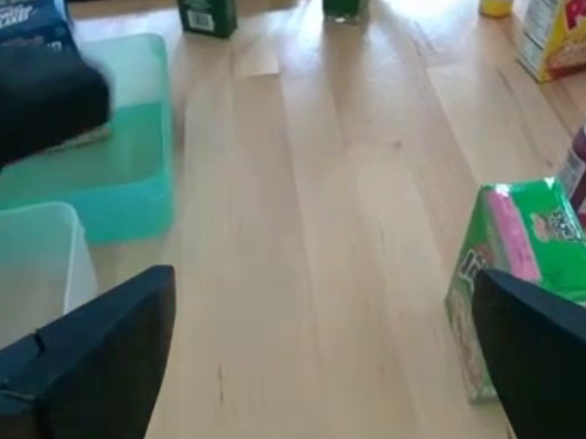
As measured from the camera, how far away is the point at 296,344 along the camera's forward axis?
36.6cm

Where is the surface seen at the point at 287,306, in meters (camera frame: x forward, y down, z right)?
(0.383, 0.060, -0.004)

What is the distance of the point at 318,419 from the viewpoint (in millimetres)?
335

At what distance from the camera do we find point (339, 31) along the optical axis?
0.59 m

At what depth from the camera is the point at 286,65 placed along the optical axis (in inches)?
21.91

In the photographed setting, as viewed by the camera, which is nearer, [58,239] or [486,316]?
[486,316]

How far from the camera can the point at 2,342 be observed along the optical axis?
374 millimetres

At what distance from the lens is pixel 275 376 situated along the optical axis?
1.157 ft

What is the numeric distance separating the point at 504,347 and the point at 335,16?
1.834 ft

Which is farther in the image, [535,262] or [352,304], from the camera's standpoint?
[352,304]

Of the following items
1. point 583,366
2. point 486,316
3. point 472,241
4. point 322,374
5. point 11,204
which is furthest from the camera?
point 11,204

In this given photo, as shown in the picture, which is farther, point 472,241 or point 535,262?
point 472,241

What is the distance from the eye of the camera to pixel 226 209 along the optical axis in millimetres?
440

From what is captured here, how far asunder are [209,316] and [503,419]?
0.19m

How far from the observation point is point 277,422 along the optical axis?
334 millimetres

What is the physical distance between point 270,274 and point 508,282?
12.17 inches

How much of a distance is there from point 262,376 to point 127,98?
0.31 m

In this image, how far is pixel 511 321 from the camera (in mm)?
93

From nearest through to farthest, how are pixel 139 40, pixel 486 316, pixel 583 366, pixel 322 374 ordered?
pixel 583 366 → pixel 486 316 → pixel 322 374 → pixel 139 40

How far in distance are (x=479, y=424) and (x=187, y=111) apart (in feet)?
1.17

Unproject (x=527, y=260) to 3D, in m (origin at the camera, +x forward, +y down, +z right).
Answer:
(0.253, 0.018, 0.105)

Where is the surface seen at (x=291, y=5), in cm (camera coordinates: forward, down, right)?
(62.7, -24.6, -0.3)

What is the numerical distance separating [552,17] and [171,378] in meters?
0.42
